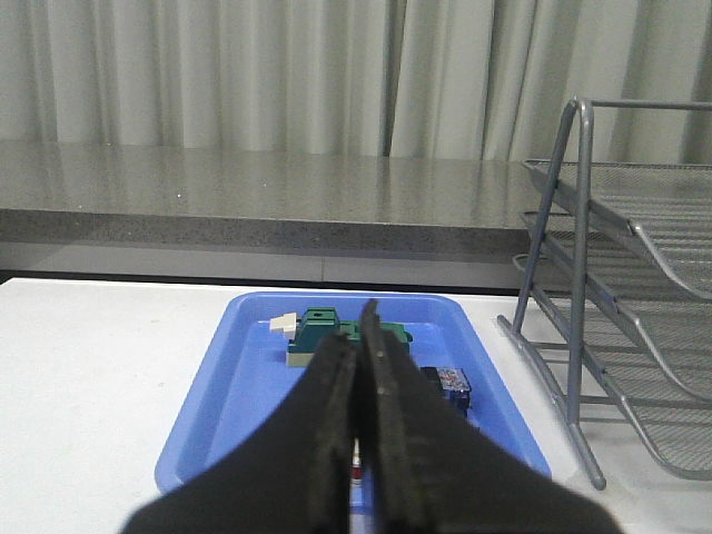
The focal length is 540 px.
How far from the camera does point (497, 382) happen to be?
47.1cm

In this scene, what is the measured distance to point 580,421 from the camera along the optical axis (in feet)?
1.557

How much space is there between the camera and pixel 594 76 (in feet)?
4.090

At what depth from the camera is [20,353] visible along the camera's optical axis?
0.548 meters

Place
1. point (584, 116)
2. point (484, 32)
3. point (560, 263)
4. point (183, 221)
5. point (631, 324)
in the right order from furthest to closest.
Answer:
1. point (484, 32)
2. point (183, 221)
3. point (560, 263)
4. point (584, 116)
5. point (631, 324)

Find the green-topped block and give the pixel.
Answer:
(322, 334)

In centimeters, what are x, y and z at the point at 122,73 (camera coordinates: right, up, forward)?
(-51.4, 37.0, 120.8)

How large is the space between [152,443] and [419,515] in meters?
0.419

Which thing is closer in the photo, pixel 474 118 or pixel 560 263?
pixel 560 263

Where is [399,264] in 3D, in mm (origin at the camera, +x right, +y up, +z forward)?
(58, -30, 734)

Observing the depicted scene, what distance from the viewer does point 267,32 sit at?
3.965ft

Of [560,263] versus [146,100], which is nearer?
[560,263]

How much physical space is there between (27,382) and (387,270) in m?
0.425

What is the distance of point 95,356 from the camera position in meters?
0.549

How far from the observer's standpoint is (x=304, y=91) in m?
1.248

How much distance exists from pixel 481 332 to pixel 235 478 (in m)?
0.593

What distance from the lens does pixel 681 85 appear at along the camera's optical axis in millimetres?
1251

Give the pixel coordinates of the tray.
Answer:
(210, 389)

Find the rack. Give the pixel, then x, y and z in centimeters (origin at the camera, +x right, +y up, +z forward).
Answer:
[623,312], at (18.2, -4.8, 37.6)
